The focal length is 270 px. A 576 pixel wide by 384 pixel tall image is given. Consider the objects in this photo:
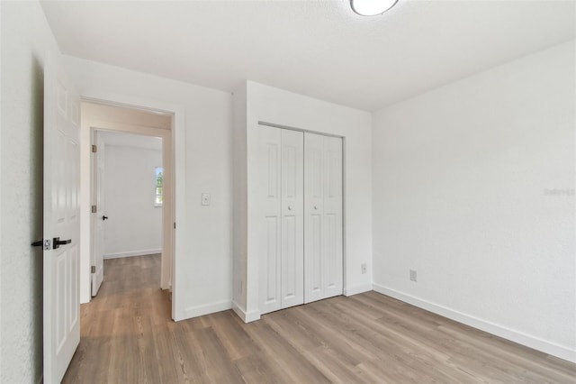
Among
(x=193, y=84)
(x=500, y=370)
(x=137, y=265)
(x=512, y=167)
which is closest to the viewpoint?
(x=500, y=370)

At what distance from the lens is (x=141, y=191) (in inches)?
228

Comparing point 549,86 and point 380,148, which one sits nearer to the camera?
point 549,86

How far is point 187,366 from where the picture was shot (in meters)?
1.90

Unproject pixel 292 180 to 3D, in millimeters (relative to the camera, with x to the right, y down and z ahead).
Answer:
(46, -127, 2984)

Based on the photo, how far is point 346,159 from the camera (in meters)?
3.36

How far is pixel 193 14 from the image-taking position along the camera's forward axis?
1677 millimetres

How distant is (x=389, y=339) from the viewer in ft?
7.44

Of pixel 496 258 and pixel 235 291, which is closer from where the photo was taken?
pixel 496 258

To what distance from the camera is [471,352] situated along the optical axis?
6.79 feet

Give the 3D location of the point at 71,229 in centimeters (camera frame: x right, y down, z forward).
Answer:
(-155, 27, 190)

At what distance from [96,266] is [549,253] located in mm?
4667

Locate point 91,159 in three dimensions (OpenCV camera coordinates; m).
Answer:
(-2.37, -0.40, 3.19)

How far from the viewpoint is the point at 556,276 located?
6.63ft

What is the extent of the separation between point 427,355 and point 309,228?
157 cm

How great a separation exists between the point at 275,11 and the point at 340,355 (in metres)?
2.45

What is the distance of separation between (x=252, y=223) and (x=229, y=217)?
0.37 metres

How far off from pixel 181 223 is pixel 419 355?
233 cm

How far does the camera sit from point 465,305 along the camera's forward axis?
2.54 metres

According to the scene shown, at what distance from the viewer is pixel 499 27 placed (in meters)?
1.80

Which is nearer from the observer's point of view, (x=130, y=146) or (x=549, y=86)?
(x=549, y=86)

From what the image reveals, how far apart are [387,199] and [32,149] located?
3.30 metres

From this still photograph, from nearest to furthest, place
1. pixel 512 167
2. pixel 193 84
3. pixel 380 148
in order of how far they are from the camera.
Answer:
pixel 512 167 < pixel 193 84 < pixel 380 148
